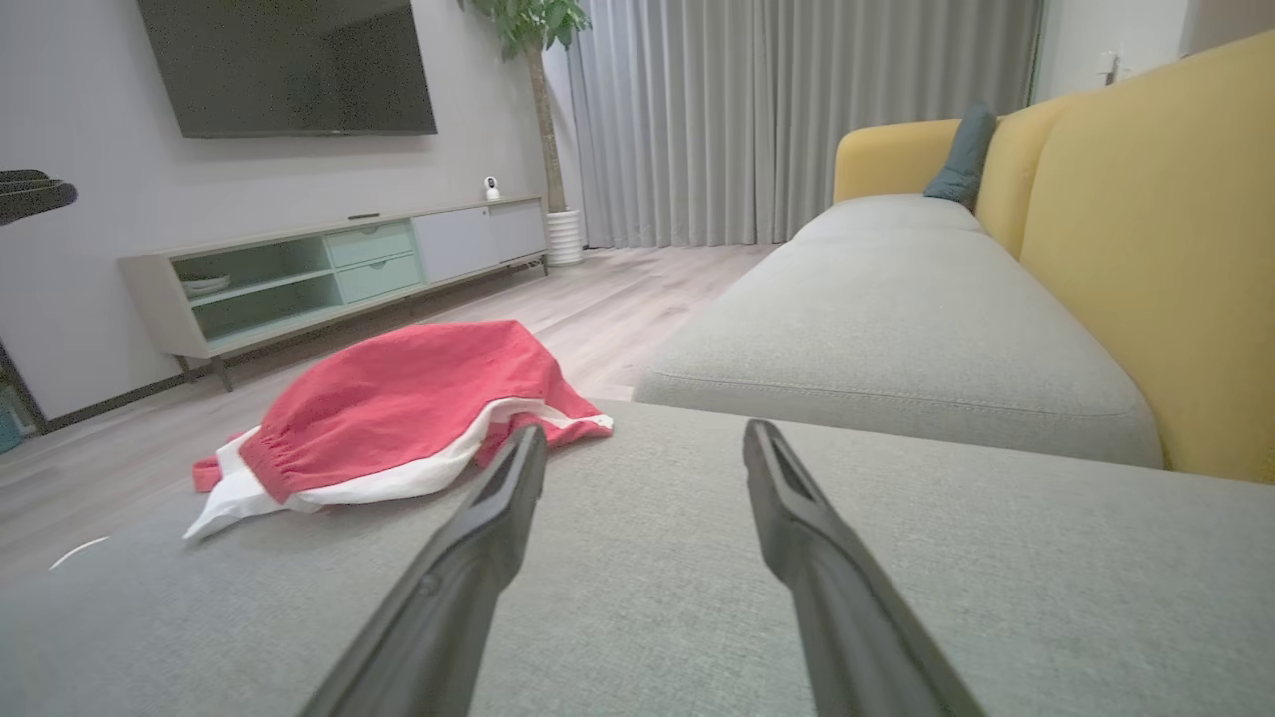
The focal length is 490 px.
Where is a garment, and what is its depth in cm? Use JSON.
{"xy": [397, 408], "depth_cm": 36.0}
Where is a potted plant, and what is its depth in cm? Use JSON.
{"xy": [543, 120], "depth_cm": 332.2}
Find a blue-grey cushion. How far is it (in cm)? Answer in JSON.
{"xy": [961, 154], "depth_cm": 191.2}
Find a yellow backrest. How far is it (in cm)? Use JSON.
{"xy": [1146, 240], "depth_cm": 56.0}
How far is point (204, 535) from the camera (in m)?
0.33
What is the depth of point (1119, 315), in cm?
59.9
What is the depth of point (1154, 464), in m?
0.44
